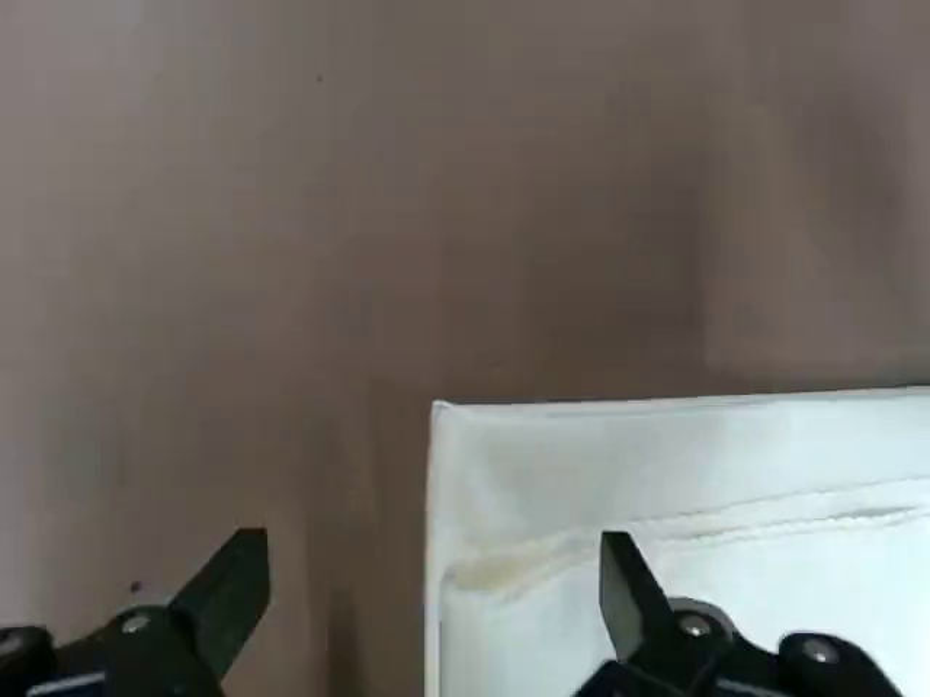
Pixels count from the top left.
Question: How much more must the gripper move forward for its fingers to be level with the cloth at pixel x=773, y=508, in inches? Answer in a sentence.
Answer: The gripper's remaining advance to be level with the cloth at pixel x=773, y=508 is 3.0 in.

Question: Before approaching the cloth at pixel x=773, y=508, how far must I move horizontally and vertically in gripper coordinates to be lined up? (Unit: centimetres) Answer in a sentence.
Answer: The in-plane displacement from the gripper axis to the cloth at pixel x=773, y=508 amounts to 13.4 cm to the right and 2.2 cm down.

